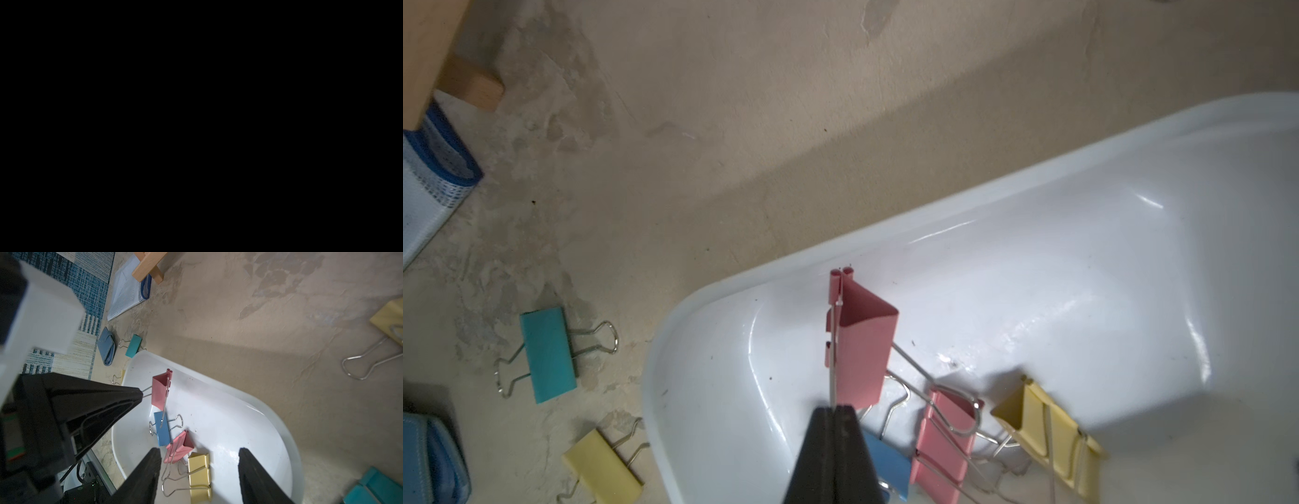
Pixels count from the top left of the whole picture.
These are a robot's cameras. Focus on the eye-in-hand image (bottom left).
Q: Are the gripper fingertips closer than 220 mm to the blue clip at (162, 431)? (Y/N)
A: Y.
